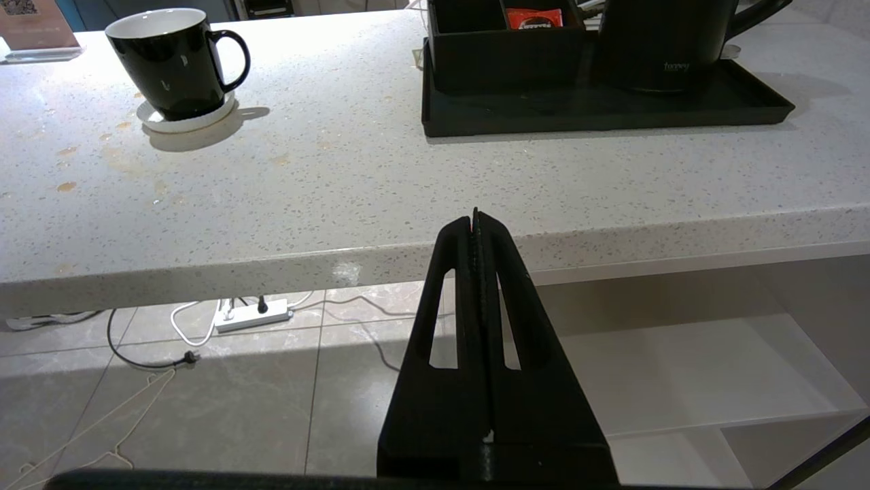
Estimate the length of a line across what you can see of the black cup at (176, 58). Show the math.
Actual size ≈ 10.2 cm
Edge pixels: (134, 82), (227, 30)
Size in the image = √((227 - 134)² + (82 - 30)²) = 107 px
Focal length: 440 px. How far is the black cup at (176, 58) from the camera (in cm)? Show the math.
Depth = focal length · actual size / size in the image = 440 · 10.2 / 107 = 41.9 cm
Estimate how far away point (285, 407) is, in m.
1.133
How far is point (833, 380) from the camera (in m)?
0.639
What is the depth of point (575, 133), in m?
0.415
